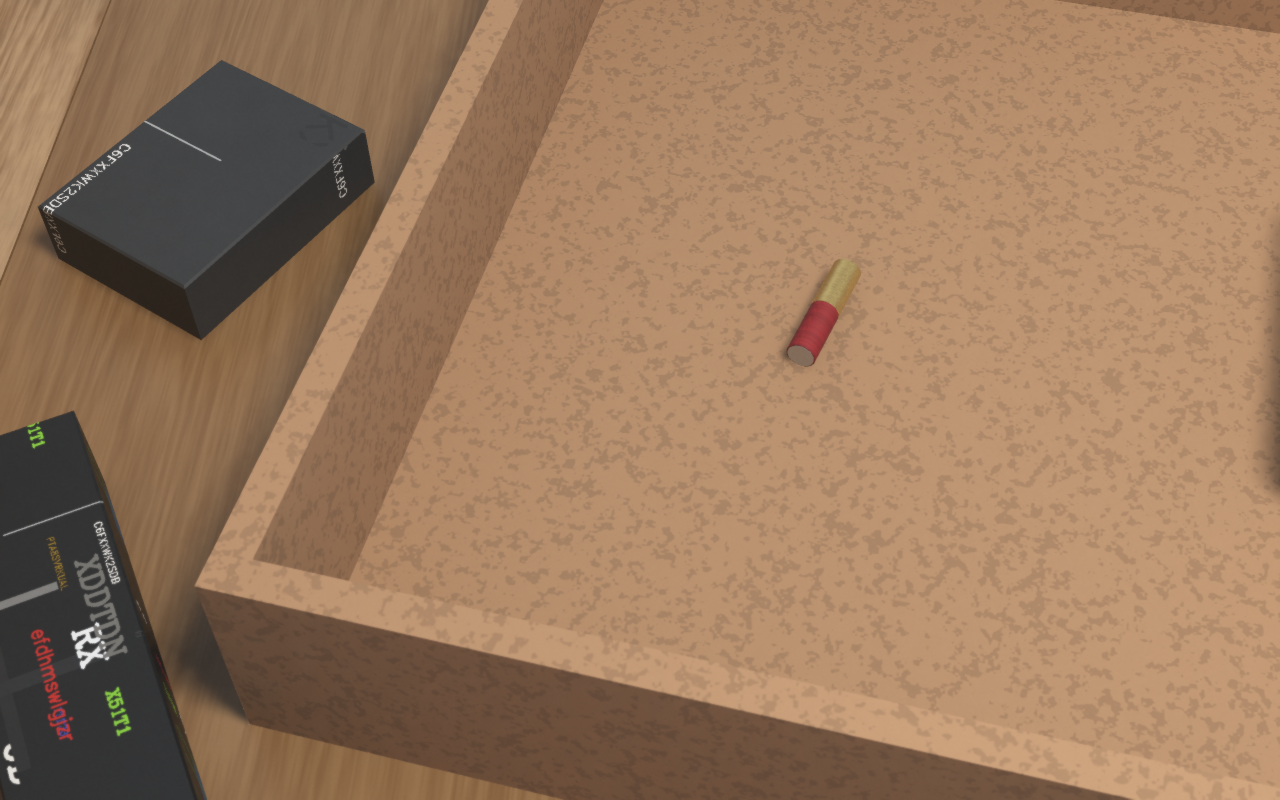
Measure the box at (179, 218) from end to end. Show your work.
Real size ~ 9.9 cm
Endpoints: (106, 285), (307, 102)
Size in pixels = sqrt((307 - 106)**2 + (285 - 102)**2) = 272 px
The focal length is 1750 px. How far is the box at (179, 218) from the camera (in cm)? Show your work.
Distance = focal length * real size / size in pixels = 1750 * 9.9 / 272 = 63.7 cm
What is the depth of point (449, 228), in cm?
57.4
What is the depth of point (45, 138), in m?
1.687
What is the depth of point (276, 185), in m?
0.618
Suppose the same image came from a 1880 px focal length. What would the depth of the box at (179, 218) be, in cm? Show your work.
Distance = focal length * real size / size in pixels = 1880 * 9.9 / 272 = 68.4 cm
